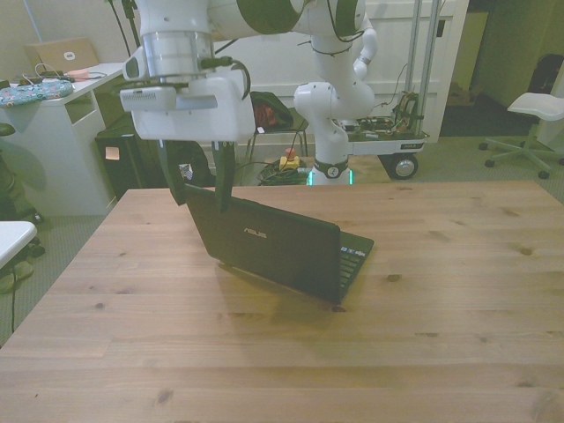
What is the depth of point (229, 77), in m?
0.387
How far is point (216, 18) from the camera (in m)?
0.444
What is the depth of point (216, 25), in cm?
45.3
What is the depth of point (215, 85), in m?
0.392
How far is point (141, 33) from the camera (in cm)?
39.9
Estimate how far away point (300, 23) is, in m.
0.773
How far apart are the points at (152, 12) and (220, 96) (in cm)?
11.8
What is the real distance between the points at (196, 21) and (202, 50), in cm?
3.1
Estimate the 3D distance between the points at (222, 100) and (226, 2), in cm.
13.4
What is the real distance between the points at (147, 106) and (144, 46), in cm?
8.9
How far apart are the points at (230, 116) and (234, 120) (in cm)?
0.7
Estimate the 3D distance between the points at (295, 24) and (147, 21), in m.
0.183
